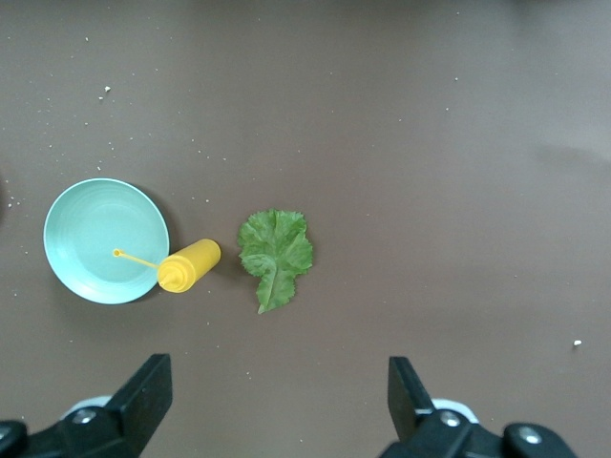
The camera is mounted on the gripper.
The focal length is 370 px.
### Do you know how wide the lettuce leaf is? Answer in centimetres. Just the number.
10.8

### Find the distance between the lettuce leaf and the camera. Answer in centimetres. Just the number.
57.9

